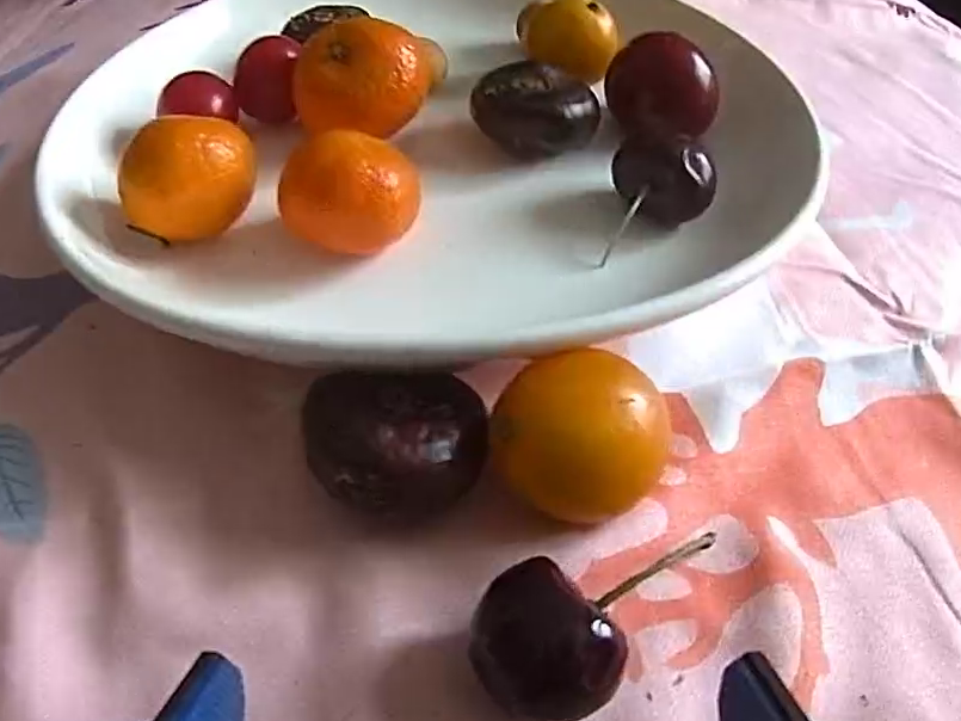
> Is the orange fruit at (581, 425) nearer the camera than the small orange mandarin at (183, 166), or is it the reverse?
1) the small orange mandarin
2) the orange fruit
2
> What gripper opening do I need for the orange fruit at (581, 425)?
1) 3.6 cm
2) 5.6 cm
3) 8.9 cm
4) 14.0 cm
1
> Need depth of the white plate from the camera.
1) 33.3 cm
2) 19.4 cm
2
> I need the actual distance from the orange fruit at (581, 425) to the small orange mandarin at (183, 166), not the on-screen one.
1) 23.4 cm
2) 43.7 cm
3) 12.6 cm
3
